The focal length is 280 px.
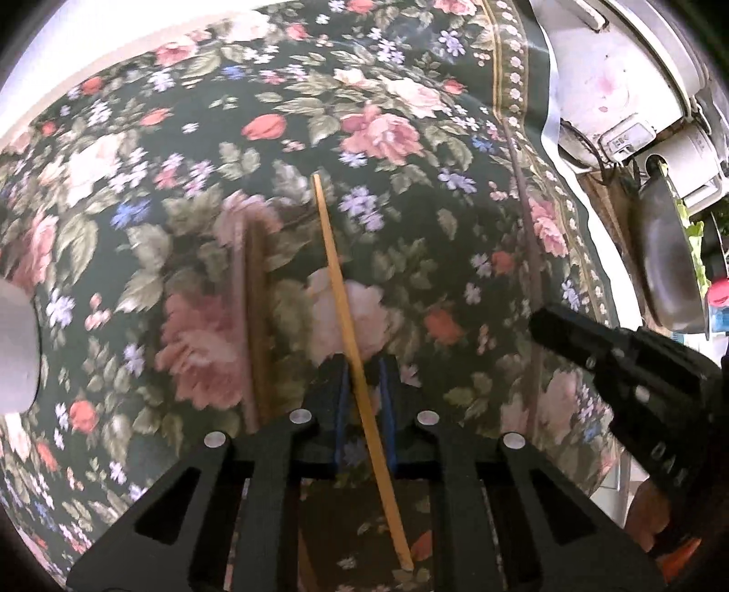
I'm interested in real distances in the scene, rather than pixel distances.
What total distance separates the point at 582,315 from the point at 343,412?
121 millimetres

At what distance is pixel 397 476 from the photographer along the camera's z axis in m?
0.066

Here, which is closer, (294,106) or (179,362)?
(179,362)

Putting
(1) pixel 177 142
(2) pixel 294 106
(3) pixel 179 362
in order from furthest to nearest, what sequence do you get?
1. (2) pixel 294 106
2. (1) pixel 177 142
3. (3) pixel 179 362

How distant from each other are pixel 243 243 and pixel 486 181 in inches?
6.63

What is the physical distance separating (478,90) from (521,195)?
124mm

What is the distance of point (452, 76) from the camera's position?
0.200 metres

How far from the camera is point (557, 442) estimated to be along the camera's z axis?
0.502 feet

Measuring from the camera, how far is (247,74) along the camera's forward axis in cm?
15.2

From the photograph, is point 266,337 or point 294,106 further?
point 294,106

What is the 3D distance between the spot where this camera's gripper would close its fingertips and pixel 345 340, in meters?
0.016

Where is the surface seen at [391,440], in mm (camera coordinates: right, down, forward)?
(8, 42, 73)

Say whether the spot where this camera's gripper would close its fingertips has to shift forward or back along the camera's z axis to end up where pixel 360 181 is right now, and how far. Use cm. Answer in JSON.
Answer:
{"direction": "forward", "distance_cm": 2.0}

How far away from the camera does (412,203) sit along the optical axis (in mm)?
153

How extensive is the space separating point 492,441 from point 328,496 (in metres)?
0.089

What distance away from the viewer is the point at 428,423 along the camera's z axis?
0.075 metres

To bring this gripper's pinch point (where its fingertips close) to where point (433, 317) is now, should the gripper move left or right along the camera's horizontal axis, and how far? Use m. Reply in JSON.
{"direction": "right", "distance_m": 0.035}

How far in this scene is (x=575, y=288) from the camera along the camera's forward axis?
0.634 ft

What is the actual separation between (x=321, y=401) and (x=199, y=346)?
66 millimetres

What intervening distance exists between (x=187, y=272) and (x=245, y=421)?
0.076 meters

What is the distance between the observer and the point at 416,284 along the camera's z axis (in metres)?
0.140

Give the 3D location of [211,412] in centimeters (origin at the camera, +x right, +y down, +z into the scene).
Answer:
(-7.0, 5.4, 10.6)

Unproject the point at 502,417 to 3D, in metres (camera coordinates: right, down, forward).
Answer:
(0.082, 0.074, 0.141)

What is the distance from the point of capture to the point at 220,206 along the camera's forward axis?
12.7 cm

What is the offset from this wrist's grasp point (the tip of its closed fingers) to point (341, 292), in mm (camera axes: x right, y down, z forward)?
(-11, -35, 1)

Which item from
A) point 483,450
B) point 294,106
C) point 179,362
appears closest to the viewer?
point 483,450
